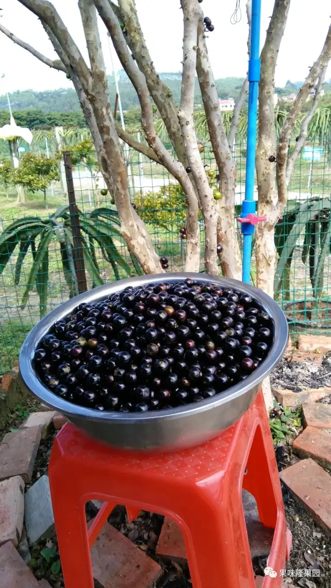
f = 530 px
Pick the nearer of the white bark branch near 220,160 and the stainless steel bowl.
Looks like the stainless steel bowl.
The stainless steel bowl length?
I'd say 33.4 centimeters.
